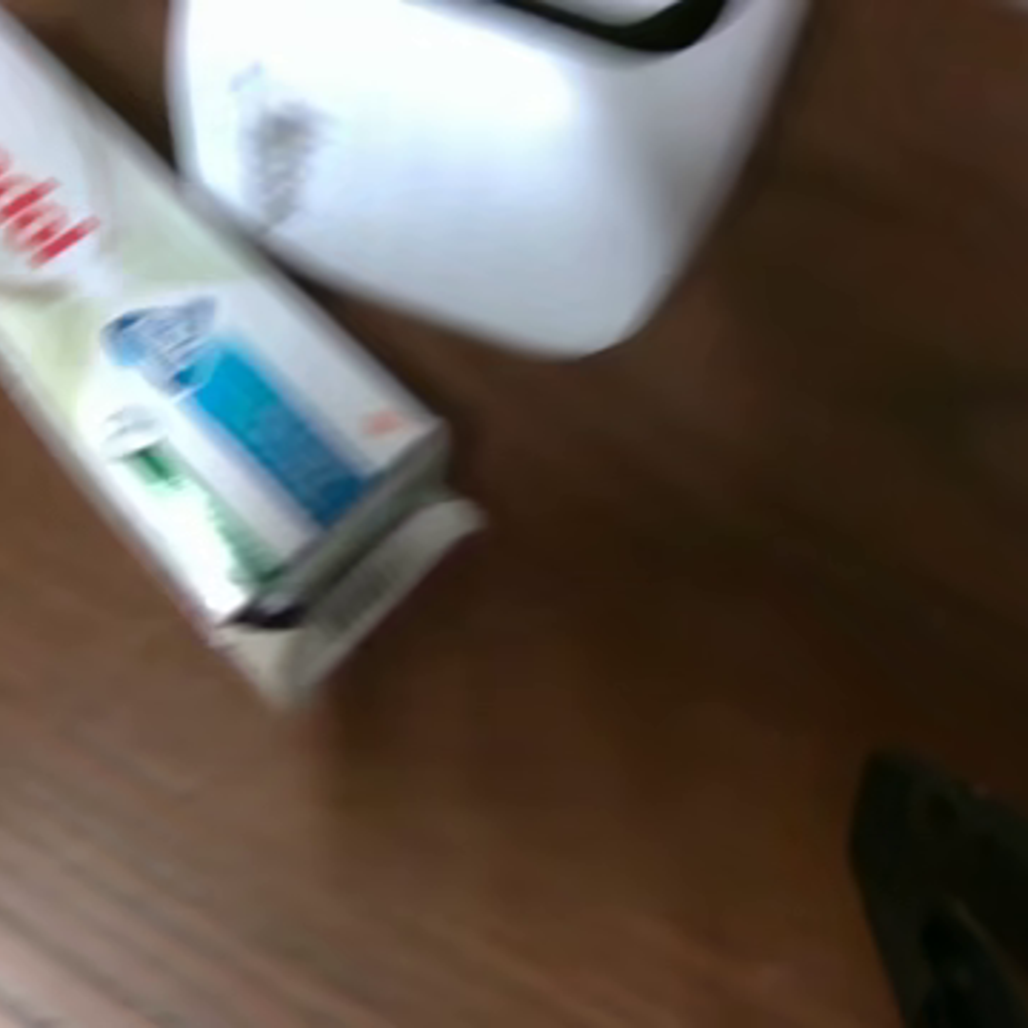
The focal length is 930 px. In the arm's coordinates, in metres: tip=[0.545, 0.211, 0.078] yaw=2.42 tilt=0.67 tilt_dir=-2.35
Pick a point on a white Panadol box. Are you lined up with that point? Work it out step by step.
White Panadol box: pixel (241, 438)
Where the gripper would land if it went straight down: (370, 798)
Error right in the image ≈ -0.023 m
Error up in the image ≈ 0.060 m
Image right, in the arm's axes = (cos(yaw), sin(yaw)) = (cos(2.42), sin(2.42)) = (-0.751, 0.661)
Image up, in the arm's axes = (-sin(yaw), cos(yaw)) = (-0.661, -0.751)
Move = error right × image right + error up × image up = -0.023 × (-0.751, 0.661) + 0.060 × (-0.661, -0.751) = (-0.022, -0.060) m
Goal = tip + move = (0.545, 0.211) + (-0.022, -0.060) = (0.523, 0.151) m
Distance to move = √((-0.022)² + (-0.060)²) = 0.064 m
Lined up (within 0.02 m)? 0.064 ≥ 0.02, so no
